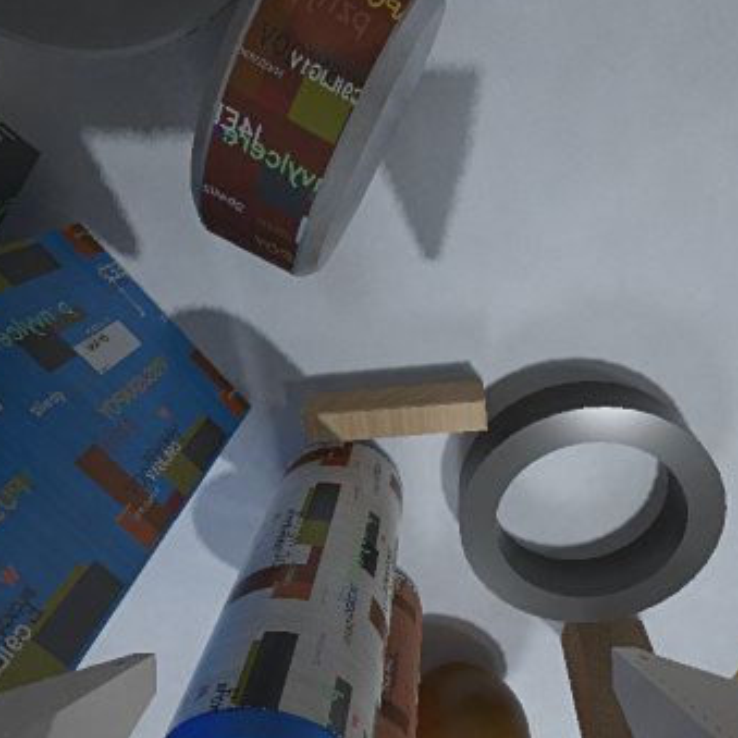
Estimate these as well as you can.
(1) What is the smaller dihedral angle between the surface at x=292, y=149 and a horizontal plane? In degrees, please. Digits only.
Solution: 7
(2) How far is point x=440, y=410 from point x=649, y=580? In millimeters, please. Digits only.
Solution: 116
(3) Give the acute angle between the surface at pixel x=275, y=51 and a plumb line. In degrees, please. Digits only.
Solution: 76
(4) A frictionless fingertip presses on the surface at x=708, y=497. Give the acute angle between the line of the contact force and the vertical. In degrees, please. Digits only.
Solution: 0
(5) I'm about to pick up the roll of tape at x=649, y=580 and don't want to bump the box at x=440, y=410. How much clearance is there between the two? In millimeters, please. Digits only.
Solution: 6
